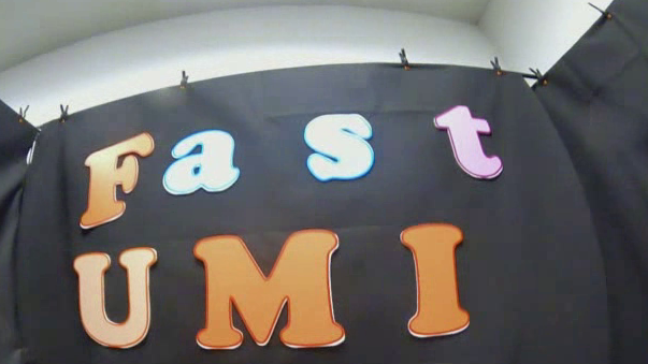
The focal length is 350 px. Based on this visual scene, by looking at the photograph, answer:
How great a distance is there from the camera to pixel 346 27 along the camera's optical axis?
2.325 m

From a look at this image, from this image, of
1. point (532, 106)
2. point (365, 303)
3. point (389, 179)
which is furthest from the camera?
point (532, 106)

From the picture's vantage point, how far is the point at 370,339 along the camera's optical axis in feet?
2.172

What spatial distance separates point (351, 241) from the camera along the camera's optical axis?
78.7 centimetres

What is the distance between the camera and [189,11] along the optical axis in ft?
7.818

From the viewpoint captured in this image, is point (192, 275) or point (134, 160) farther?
point (134, 160)

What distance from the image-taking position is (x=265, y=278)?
0.728 m

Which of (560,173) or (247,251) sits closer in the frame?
(247,251)

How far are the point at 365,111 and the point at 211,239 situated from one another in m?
0.609

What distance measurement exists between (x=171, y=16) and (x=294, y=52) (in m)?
1.227

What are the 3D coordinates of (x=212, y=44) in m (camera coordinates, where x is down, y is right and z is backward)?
(-1.119, -0.704, -2.155)

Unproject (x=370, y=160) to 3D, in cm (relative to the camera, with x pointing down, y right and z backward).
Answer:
(-6.8, 12.0, -92.0)

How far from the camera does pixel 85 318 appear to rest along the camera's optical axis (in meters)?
0.668

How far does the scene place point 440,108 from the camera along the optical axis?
1060 millimetres

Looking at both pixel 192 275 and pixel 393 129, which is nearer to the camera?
pixel 192 275

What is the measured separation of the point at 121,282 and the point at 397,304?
2.158ft

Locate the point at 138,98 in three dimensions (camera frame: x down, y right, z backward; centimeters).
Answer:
(-38.7, -64.3, -112.1)

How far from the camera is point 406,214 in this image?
2.729 feet

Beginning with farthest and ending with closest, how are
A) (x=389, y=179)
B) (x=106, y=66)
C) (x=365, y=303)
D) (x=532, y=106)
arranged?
1. (x=106, y=66)
2. (x=532, y=106)
3. (x=389, y=179)
4. (x=365, y=303)

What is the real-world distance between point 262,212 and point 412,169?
404 mm

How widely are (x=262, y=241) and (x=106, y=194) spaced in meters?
0.499

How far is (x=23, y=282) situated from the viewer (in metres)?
0.692

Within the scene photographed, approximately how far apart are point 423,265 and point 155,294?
0.629 metres
